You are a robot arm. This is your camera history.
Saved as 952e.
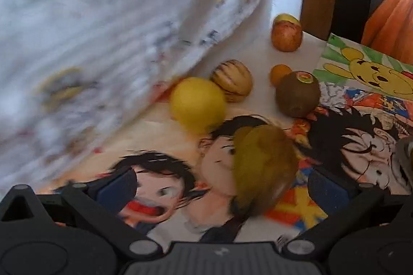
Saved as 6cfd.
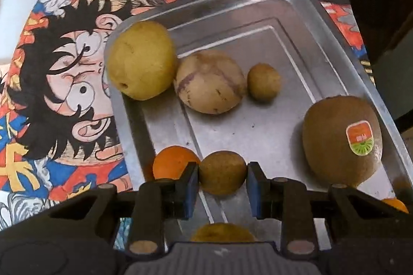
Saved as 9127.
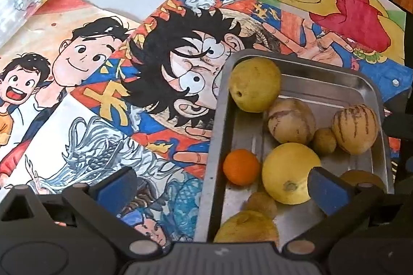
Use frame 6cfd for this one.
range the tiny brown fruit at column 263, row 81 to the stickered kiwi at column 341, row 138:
7 centimetres
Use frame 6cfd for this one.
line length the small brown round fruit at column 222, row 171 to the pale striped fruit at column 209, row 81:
7 centimetres
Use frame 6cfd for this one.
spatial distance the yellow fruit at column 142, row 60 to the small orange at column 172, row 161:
7 centimetres
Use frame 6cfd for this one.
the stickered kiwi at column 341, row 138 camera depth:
15 centimetres
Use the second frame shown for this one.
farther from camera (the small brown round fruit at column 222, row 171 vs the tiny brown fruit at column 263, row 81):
the tiny brown fruit
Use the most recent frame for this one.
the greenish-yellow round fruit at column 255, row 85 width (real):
5 centimetres
